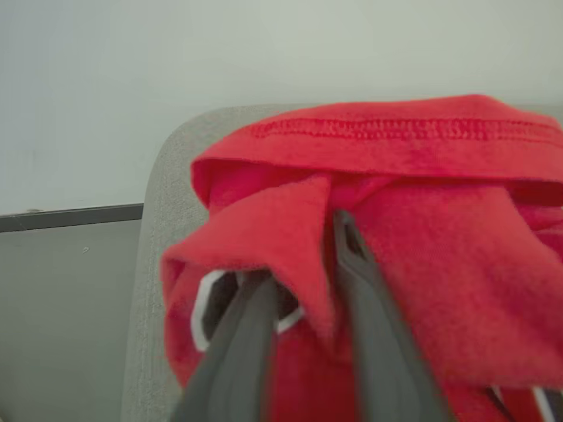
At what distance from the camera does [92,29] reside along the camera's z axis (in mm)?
346

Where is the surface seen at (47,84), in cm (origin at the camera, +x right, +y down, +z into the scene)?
(-31.4, -17.1, 39.6)

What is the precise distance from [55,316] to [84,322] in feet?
0.160

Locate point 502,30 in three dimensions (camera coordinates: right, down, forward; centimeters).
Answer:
(30.2, -24.8, 36.9)

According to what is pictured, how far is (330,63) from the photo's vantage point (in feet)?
1.326

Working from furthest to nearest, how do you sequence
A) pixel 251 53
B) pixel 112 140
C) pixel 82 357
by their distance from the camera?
pixel 112 140, pixel 82 357, pixel 251 53

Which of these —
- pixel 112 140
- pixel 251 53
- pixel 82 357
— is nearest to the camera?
pixel 251 53

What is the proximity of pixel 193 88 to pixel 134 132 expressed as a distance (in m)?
0.132

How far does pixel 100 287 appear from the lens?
1.623 ft

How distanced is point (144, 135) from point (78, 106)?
0.094 m

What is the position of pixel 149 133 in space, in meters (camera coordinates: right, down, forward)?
(-0.213, -0.125, 0.484)

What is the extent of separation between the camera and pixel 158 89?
42.0 centimetres

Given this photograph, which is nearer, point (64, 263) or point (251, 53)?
point (251, 53)

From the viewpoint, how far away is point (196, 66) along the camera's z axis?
1.297 ft

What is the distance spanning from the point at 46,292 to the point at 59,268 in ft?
0.143

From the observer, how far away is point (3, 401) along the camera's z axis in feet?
1.283

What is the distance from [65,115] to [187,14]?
0.248 m

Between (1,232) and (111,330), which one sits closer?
(111,330)

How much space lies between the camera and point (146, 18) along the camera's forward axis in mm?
341

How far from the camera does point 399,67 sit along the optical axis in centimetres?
41.6

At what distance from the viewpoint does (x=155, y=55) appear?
378 mm

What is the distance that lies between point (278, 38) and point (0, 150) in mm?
483

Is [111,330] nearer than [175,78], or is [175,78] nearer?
[175,78]
